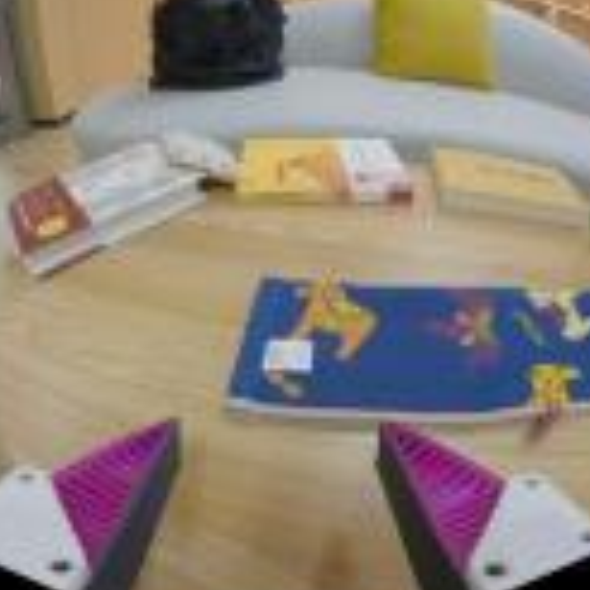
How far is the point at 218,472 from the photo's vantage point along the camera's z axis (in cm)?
23.4

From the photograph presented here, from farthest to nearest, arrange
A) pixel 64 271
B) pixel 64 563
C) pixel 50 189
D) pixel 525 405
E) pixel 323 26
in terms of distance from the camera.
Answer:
pixel 323 26 > pixel 50 189 > pixel 64 271 > pixel 525 405 > pixel 64 563

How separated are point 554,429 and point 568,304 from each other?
0.14 metres

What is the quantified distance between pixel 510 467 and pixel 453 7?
1.32 metres

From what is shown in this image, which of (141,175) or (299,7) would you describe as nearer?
(141,175)

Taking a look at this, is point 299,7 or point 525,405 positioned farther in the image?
point 299,7

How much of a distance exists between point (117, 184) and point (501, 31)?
1.34 m

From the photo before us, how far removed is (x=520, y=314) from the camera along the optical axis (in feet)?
1.06

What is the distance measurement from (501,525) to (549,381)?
0.24 meters

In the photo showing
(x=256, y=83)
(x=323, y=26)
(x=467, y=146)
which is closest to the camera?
(x=467, y=146)

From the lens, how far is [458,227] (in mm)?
431

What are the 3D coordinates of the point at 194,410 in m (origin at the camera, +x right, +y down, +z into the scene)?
(-0.066, 0.077, 0.267)

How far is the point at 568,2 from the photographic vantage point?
1747 millimetres

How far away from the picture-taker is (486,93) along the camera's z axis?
1097 millimetres

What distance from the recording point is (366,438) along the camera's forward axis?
25.2 cm

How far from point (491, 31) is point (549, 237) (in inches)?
43.50

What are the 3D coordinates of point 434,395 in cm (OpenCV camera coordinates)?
(9.5, 6.9, 27.0)

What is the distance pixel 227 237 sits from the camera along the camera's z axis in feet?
1.36

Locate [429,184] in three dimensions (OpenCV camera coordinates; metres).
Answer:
(0.172, -0.138, 0.503)

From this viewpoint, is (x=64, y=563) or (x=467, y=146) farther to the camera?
(x=467, y=146)

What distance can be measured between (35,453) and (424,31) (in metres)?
1.36

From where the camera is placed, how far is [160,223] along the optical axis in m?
0.44

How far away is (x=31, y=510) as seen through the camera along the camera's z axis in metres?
0.08
